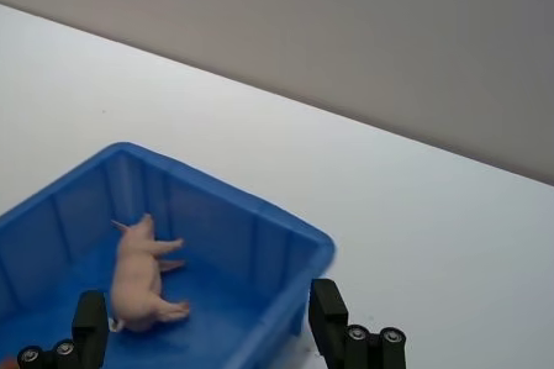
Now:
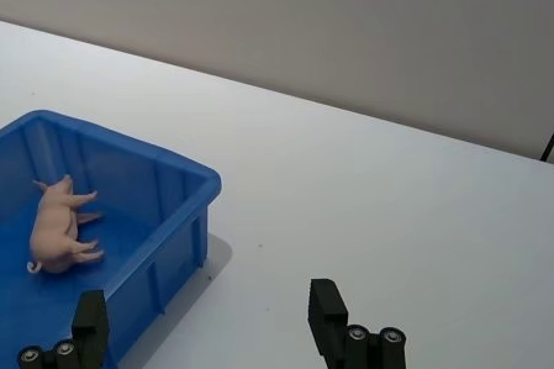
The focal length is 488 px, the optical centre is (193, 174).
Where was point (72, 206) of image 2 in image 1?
[155, 255]
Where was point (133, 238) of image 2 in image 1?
[220, 293]
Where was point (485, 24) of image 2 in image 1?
out of view
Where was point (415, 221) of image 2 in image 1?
[544, 297]
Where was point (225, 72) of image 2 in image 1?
[309, 97]
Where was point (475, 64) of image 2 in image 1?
out of view
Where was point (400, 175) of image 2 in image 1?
[520, 236]
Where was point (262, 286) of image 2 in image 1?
hidden
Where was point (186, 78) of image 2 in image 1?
[267, 102]
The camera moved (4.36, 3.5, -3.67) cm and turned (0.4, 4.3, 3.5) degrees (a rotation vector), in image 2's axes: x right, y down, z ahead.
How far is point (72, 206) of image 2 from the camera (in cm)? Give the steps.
In image 1: (155, 255)
Lens distortion: small
With the camera's turn undone = (155, 255) rotated by (-0.4, -4.3, -3.5) degrees = (123, 263)
Shift in y = 263 - 206 = 57 px
Pixels from centre = 263 - 174 = 89 px
Depth = (focal length * move down - pixels from centre * move ahead) / shift = (488 * 3.5 - 89 * (-3.67)) / 57 = (1708 - (-326.63)) / 57 = 2034.63 / 57 = 35.7 cm
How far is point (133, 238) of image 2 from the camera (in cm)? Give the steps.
In image 1: (220, 293)
Lens distortion: small
With the camera's turn undone = (220, 293) rotated by (-0.4, -4.3, -3.5) degrees = (191, 296)
Shift in x = 191 - 133 = 58 px
Pixels from centre = 191 - 193 = -2 px
Depth = (focal length * move right - pixels from centre * move ahead) / shift = (488 * 4.36 - (-2) * (-3.67)) / 58 = (2127.68 - 7.34) / 58 = 2120.34 / 58 = 36.6 cm
